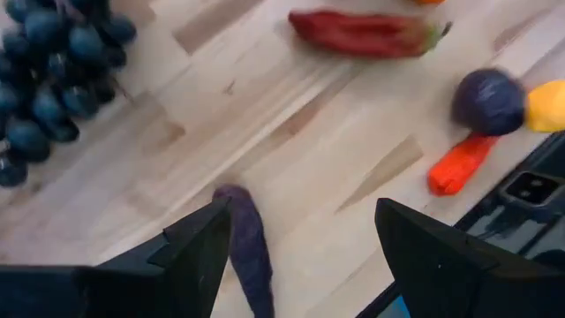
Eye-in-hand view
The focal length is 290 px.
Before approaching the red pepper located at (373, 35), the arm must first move 6.2 cm to the right and 7.2 cm up.
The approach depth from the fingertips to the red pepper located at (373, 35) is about 15.5 cm.
